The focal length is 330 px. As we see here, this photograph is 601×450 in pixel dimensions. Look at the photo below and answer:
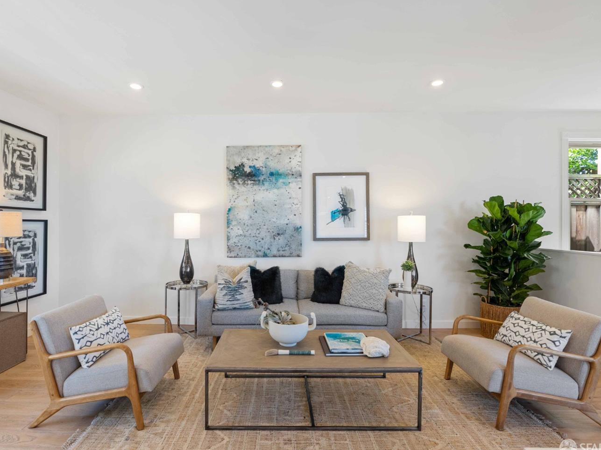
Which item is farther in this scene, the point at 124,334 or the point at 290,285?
the point at 290,285

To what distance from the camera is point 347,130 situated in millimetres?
4270

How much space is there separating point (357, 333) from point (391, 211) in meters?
2.02

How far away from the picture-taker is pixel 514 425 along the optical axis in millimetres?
2260

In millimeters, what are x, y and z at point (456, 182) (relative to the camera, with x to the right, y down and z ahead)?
(1960, -544, 4321)

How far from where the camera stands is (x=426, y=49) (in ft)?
8.72

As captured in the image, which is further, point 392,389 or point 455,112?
point 455,112

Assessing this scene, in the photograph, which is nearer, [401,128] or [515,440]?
[515,440]

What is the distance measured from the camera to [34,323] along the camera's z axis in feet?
6.43

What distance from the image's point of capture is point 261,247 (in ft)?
13.8

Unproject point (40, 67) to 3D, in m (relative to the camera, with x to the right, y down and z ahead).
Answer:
(-2.29, -1.39, 2.80)

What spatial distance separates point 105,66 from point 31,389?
2.74 metres

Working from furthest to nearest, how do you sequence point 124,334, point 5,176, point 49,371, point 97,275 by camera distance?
point 97,275 → point 5,176 → point 124,334 → point 49,371

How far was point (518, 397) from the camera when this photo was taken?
7.16 ft

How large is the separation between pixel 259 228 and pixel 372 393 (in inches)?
90.7

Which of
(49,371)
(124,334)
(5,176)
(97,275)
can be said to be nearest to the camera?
(49,371)

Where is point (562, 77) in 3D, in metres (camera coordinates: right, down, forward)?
(2.42, -1.38, 3.22)

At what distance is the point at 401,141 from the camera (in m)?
4.30

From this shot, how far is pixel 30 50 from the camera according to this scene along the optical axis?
99.0 inches

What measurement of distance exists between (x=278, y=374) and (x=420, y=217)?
248 centimetres

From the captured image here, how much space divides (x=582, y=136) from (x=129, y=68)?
5.23 m

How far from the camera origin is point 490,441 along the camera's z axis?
2082 millimetres

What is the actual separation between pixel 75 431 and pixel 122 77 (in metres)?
2.89
